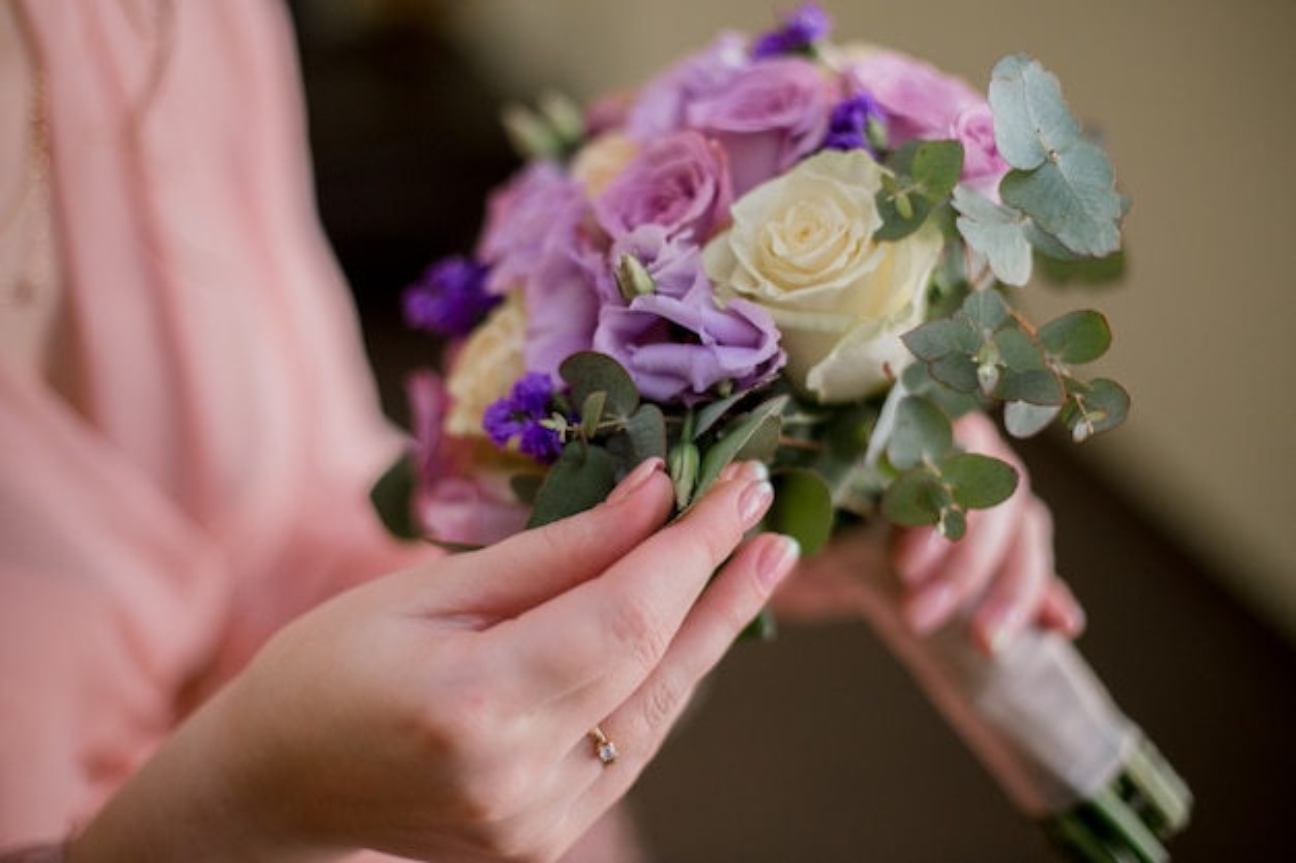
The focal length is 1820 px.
Operator: At what distance from the camera does the cream rose @ (827, 274) appear?
a) 26 cm
b) 166 cm
c) 90 cm
d) 49 cm
Robot: d
Operator: Which is at a greater distance from the camera, the spot at (887, 394) or the spot at (9, 663)?
a) the spot at (887, 394)
b) the spot at (9, 663)
Robot: b
Operator: Tell me the distance from the viewpoint to the white ribbon wrap.
a) 40 cm
b) 64 cm
Robot: b
